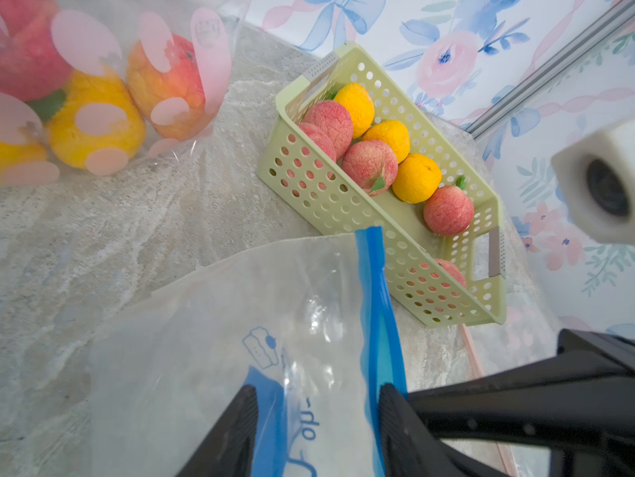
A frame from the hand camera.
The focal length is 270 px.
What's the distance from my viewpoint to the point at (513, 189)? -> 66.3 cm
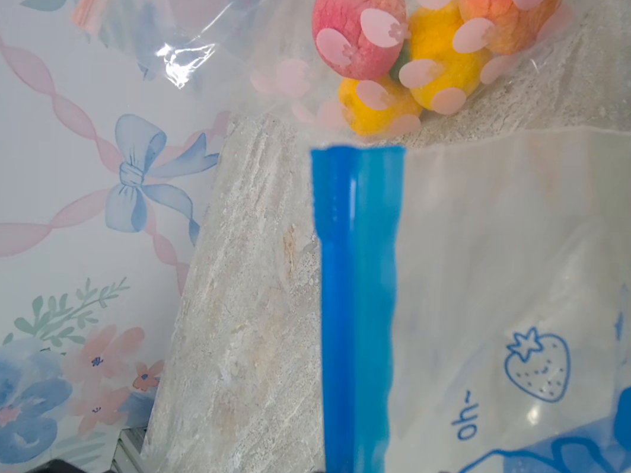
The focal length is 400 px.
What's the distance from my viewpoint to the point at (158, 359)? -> 63.1 cm
